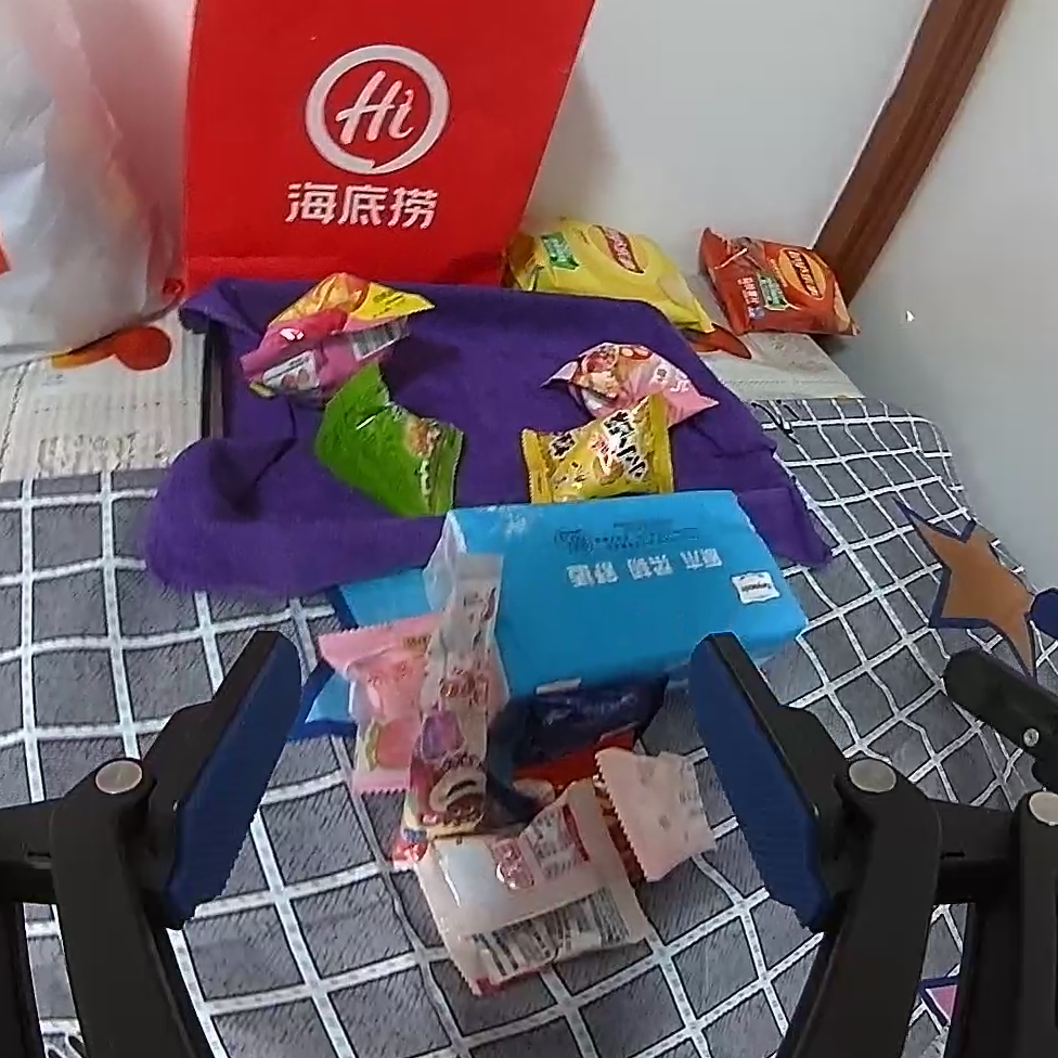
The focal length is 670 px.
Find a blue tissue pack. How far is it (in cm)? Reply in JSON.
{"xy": [611, 589], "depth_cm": 26.5}
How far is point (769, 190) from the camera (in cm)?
63.2
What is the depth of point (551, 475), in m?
0.36
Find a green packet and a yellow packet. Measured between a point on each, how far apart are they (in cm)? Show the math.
Green packet: pixel (388, 452), depth ~ 31.3 cm
Yellow packet: pixel (611, 456), depth ~ 35.3 cm
Offset across the image ~ 11.3 cm
Depth offset = 35.3 - 31.3 = 4.0 cm
Distance = sqrt(offset across the image**2 + depth offset**2) = sqrt(11.3**2 + 4.0**2) = 12.0 cm
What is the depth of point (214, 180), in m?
0.35
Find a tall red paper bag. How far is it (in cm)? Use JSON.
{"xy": [376, 85], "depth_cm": 33.6}
